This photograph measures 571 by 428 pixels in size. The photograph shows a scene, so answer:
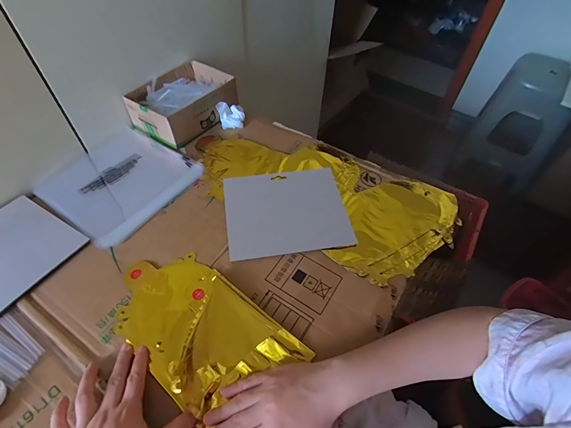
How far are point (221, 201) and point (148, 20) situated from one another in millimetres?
444

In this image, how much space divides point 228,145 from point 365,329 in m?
0.407

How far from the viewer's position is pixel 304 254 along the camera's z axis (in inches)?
19.01

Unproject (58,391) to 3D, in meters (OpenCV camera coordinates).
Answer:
(-0.254, 0.198, 0.360)

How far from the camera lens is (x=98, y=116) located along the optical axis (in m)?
0.611

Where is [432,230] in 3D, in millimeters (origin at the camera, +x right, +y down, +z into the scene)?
(238, 26, 524)

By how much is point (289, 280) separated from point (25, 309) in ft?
1.137

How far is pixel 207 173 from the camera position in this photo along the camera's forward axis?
0.576 meters

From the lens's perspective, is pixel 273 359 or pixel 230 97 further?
pixel 230 97

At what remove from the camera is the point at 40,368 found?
374 mm

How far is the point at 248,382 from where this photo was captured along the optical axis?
1.189 ft

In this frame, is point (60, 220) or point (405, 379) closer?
point (405, 379)

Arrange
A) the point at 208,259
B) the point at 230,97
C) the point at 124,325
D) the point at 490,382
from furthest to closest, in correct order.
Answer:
the point at 230,97, the point at 208,259, the point at 124,325, the point at 490,382

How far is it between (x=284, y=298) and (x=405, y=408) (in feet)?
0.934

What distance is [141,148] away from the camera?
0.667m

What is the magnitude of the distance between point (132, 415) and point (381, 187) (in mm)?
485

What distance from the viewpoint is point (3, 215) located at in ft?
1.660

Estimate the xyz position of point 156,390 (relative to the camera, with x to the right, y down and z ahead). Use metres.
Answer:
(-0.147, 0.200, 0.366)

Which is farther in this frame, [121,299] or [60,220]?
[60,220]

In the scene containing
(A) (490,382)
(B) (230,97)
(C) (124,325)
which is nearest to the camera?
(A) (490,382)

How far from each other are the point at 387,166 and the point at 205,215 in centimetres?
68.6

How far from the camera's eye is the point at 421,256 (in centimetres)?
49.9

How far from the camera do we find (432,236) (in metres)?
0.520
